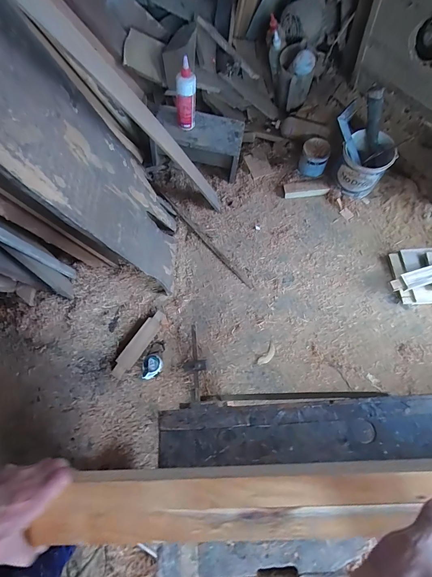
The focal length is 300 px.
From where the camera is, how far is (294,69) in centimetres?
121.0

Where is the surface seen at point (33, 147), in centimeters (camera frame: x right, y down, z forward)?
(-38.2, -29.5, 62.9)

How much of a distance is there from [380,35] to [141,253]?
1195 millimetres

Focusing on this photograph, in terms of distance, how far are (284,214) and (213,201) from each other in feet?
0.989

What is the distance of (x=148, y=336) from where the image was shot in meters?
1.045

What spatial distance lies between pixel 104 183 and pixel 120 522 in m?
0.759

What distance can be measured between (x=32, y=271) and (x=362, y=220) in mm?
1253

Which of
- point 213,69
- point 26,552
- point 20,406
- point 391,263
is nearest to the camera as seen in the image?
point 26,552

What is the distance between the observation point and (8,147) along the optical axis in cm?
57.8

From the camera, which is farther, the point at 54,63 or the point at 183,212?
the point at 183,212

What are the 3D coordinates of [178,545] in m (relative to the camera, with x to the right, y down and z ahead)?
(-0.055, 0.381, 0.447)

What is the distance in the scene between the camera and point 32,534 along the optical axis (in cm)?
36.0

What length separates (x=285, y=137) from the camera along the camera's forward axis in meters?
1.346

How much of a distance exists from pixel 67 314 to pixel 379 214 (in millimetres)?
1286

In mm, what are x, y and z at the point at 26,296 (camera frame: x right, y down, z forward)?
(-694, 29, 1104)

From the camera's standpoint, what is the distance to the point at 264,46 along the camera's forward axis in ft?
4.975

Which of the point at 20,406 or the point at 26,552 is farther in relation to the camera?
the point at 20,406

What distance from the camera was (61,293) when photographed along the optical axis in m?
1.081

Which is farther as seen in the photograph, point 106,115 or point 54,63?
point 106,115

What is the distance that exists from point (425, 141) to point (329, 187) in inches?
15.41

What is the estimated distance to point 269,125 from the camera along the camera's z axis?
55.13 inches

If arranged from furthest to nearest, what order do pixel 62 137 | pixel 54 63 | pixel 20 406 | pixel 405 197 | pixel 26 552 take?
pixel 405 197 → pixel 20 406 → pixel 54 63 → pixel 62 137 → pixel 26 552

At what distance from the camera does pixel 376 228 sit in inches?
48.64
